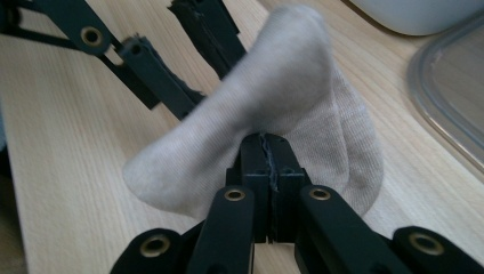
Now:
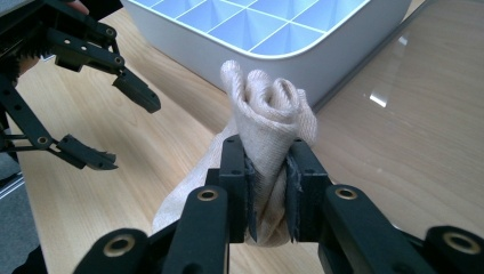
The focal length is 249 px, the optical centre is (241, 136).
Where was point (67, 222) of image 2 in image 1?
[49, 108]
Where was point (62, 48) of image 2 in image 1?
out of view
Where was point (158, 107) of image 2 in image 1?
moved
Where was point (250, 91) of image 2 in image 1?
moved
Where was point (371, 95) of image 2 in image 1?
out of view
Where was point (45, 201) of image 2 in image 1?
[17, 71]
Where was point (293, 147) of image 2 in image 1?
on the gripper
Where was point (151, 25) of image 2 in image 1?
out of view
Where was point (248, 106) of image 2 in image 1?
moved
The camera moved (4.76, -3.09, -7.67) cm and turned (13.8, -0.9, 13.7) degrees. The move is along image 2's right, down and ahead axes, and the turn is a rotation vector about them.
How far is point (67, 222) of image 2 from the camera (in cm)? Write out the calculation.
Same point in image 1: (49, 108)
Lens distortion: small
Without the rotation = (49, 108) rotated by (-13.8, 0.9, -13.7) degrees = (57, 214)
Disparity in x = 57 − 67 = -10 px
Pixels from centre = 57 − 241 = -184 px
Depth = (focal length × move right − pixels from centre × move ahead) ÷ disparity = (249 × 4.76 − (-184) × (-7.67)) ÷ (-10) = (1185.24 − 1411.28) ÷ (-10) = -226.04 ÷ (-10) = 22.6 cm
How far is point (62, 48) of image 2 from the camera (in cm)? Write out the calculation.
Same point in image 1: out of view, so can't triangulate
Depth by eye ≈ 17.0 cm
